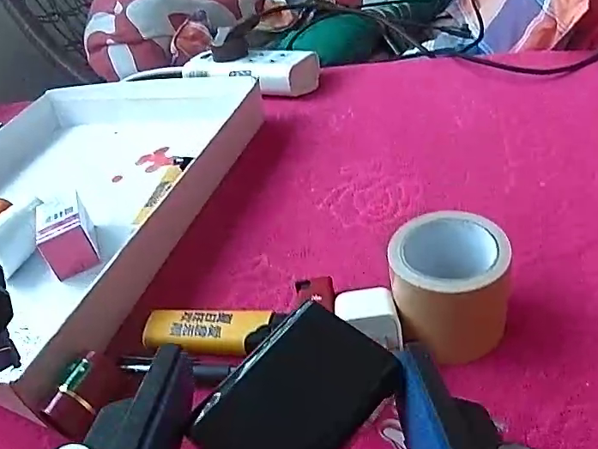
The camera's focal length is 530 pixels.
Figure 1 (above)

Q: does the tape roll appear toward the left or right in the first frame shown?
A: Right
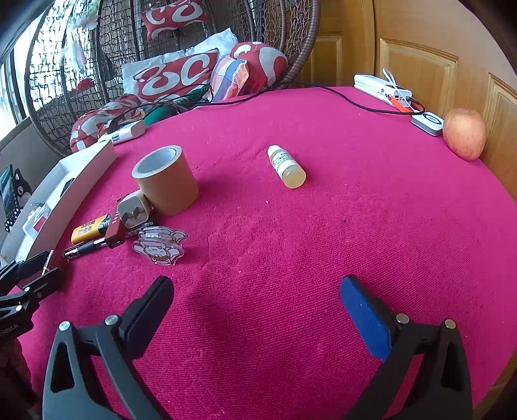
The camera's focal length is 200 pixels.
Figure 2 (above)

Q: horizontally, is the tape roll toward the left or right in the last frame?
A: Left
